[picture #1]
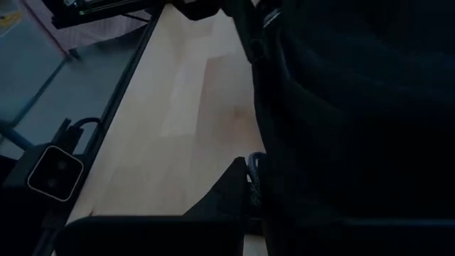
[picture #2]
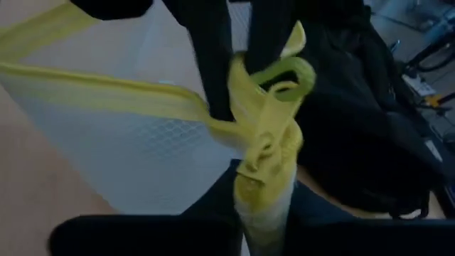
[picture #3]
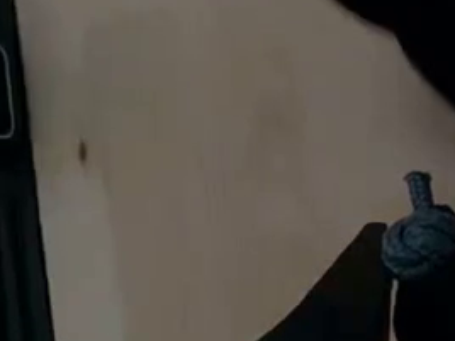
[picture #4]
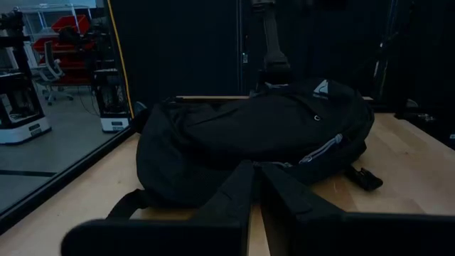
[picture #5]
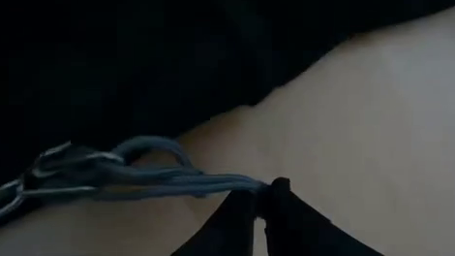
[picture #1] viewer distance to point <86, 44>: 2.3 m
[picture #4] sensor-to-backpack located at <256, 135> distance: 0.3 m
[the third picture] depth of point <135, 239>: 0.2 m
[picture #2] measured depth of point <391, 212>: 0.3 m
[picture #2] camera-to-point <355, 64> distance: 0.4 m
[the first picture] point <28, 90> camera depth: 2.1 m
